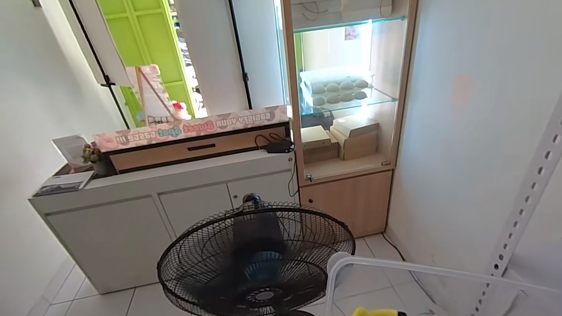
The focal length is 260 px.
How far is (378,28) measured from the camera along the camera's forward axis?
1.43 m

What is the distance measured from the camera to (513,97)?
93.3cm

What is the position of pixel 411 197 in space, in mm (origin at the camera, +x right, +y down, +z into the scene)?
(768, 232, 1531)

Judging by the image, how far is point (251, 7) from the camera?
1594 mm

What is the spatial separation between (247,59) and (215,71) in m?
0.34

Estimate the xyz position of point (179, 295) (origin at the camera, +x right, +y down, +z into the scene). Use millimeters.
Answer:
(-241, 328, 620)

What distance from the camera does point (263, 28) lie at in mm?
1691

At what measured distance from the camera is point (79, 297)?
1.78 m

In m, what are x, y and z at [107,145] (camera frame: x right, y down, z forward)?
(-0.888, -0.063, 1.327)

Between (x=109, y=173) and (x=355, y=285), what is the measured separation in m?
1.57

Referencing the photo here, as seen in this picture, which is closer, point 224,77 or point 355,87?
point 355,87

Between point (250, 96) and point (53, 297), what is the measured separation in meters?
1.89

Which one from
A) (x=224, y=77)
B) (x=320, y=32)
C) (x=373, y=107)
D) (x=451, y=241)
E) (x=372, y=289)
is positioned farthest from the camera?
(x=320, y=32)

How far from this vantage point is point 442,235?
1.33 meters

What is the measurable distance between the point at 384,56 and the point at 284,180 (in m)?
0.88

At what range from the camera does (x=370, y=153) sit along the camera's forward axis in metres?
1.65

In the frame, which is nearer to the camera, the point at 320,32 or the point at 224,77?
the point at 224,77

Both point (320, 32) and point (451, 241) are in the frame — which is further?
point (320, 32)

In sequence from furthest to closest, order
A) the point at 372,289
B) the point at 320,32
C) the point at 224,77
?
the point at 320,32 > the point at 224,77 > the point at 372,289

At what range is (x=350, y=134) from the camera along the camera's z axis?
5.109 feet

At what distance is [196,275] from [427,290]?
1399 millimetres

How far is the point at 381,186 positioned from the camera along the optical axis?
1633 mm

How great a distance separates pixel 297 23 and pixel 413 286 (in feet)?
5.08
